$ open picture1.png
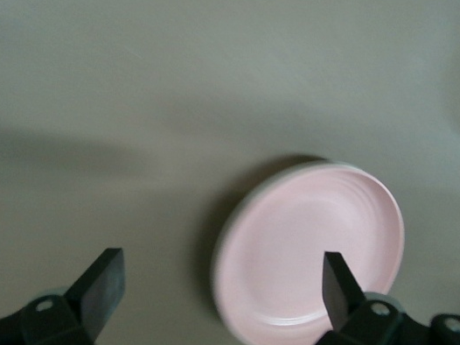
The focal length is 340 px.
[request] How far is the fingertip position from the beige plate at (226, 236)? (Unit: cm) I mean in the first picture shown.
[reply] 12.6 centimetres
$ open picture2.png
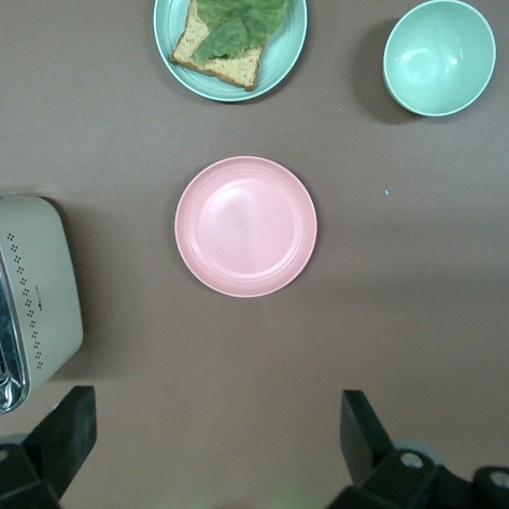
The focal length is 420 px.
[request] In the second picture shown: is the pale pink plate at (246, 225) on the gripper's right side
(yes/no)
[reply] Yes
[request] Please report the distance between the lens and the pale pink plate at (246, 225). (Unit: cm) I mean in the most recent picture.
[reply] 59.9 centimetres
